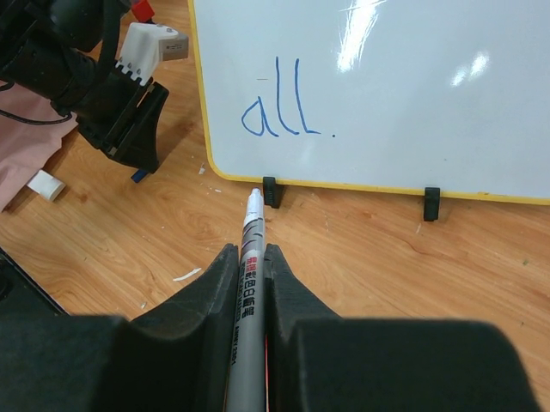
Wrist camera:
Is pixel (247, 324) at less than 8.1 centimeters from the camera? Write 1 for yes and 0 for no. 0
Is pixel (215, 323) at less than 10 centimeters from the camera? Write 1 for yes and 0 for no. 1
Is pixel (345, 145) at less than 15 centimeters from the camera? Write 1 for yes and 0 for no. 0
